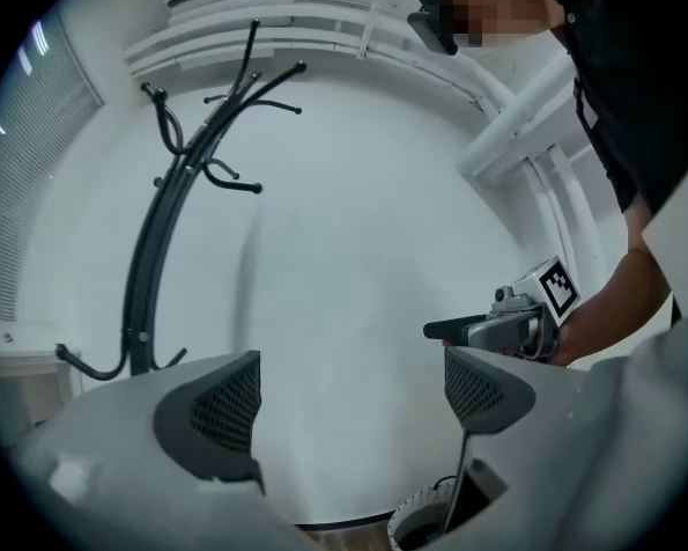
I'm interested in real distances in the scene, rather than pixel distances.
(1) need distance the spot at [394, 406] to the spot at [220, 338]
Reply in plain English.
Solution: A string stretched from the spot at [394, 406] to the spot at [220, 338] would measure 700 mm.
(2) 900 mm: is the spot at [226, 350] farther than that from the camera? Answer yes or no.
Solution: no
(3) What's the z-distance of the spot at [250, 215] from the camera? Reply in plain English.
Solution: From the lens, the spot at [250, 215] is about 619 mm away.
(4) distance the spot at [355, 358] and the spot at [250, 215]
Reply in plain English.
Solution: Measured point to point, the spot at [355, 358] and the spot at [250, 215] are 669 mm apart.
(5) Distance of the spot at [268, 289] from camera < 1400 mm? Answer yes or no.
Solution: yes
